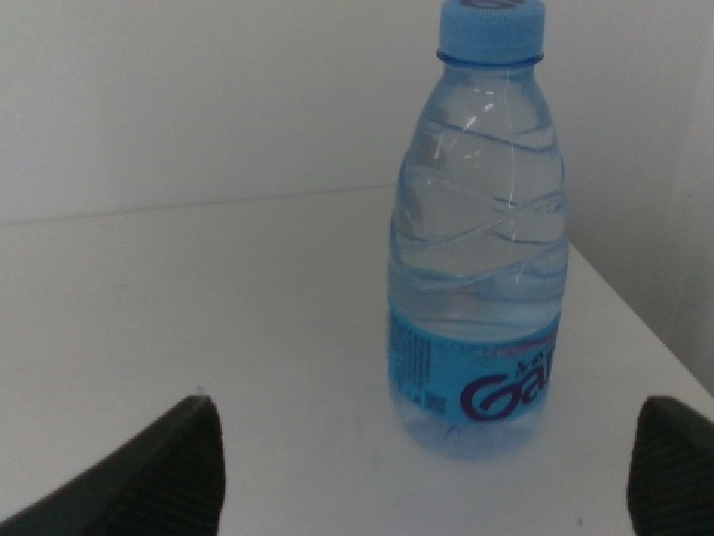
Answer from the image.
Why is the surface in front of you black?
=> The surface in front of you isn't black; it is a pale, whitish colour.
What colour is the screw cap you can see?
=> The screw cap is light blue.
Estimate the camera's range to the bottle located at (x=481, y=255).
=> about 0.218 m
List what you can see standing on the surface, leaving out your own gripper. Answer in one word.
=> Bottle
